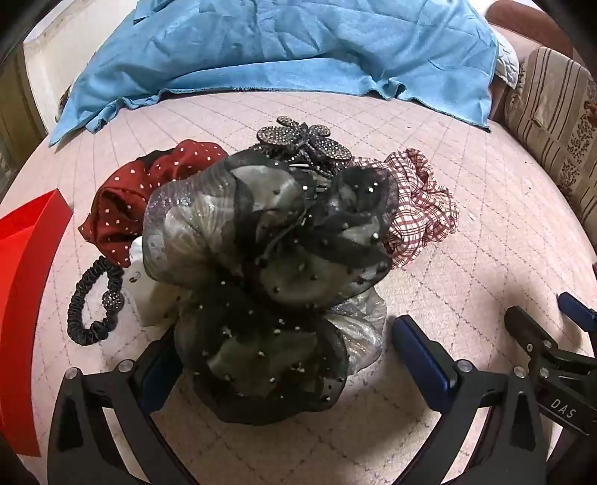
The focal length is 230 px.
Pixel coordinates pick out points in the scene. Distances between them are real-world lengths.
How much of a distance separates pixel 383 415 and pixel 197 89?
454mm

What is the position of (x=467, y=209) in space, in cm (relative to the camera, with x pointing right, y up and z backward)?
(14.8, 3.5, -15.5)

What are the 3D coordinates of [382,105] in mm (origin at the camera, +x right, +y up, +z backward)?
(124, 209, -265)

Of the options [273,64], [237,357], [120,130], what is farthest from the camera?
[273,64]

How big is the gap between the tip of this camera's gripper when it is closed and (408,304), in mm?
64

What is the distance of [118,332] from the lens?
0.09 metres

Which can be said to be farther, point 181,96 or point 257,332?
point 181,96

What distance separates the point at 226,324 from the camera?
6.2cm

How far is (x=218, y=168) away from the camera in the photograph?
2.52 inches

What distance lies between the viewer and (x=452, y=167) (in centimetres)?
18.8

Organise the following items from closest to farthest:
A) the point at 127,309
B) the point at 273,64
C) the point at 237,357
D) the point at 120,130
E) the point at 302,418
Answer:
the point at 237,357, the point at 302,418, the point at 127,309, the point at 120,130, the point at 273,64

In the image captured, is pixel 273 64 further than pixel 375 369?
Yes

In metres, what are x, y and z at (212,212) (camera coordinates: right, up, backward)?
(-0.024, 0.011, -0.061)

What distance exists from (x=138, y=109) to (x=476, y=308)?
0.54 metres

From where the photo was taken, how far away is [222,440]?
0.07 metres

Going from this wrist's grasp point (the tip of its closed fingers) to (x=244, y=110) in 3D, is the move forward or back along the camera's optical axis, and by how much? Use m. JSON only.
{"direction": "forward", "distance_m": 0.104}

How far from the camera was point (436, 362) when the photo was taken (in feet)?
0.21

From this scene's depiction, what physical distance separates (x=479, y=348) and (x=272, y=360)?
12.1cm

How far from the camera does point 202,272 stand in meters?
0.07

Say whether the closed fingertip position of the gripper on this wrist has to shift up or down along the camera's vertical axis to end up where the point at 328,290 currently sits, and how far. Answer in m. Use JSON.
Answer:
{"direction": "up", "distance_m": 0.023}

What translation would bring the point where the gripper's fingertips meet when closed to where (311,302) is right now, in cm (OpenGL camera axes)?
(0.5, 2.0, 6.6)

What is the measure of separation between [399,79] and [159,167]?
1.461 feet

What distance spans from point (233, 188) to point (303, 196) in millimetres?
20

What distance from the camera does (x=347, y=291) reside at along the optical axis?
0.07m

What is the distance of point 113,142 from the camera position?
21.8cm

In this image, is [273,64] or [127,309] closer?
[127,309]

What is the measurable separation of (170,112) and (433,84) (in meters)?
0.47
